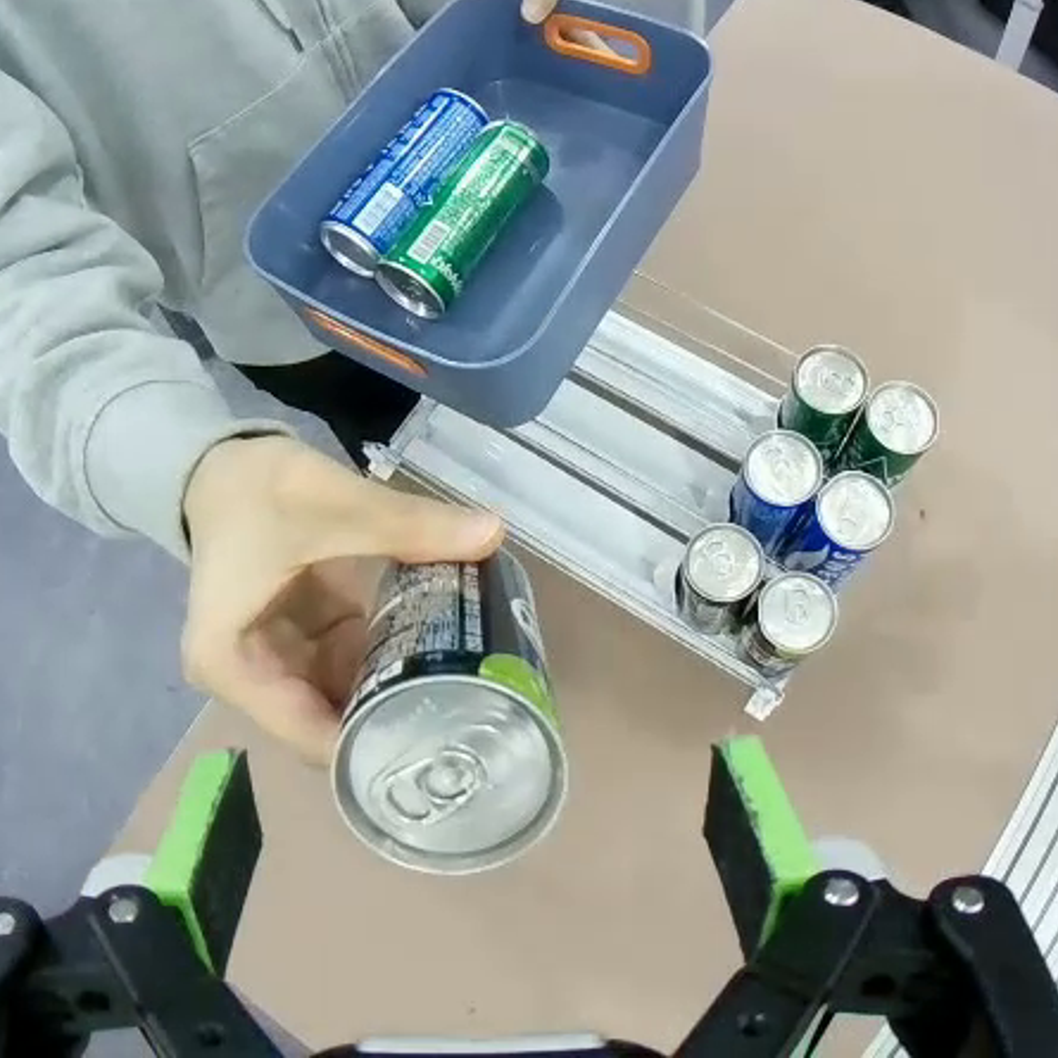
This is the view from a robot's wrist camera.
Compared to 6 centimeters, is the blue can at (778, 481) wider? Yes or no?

no

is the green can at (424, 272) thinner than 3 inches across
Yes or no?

yes

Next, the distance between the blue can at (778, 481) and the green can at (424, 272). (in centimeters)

25.4

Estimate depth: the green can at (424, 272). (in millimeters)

487

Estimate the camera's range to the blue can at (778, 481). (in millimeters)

519

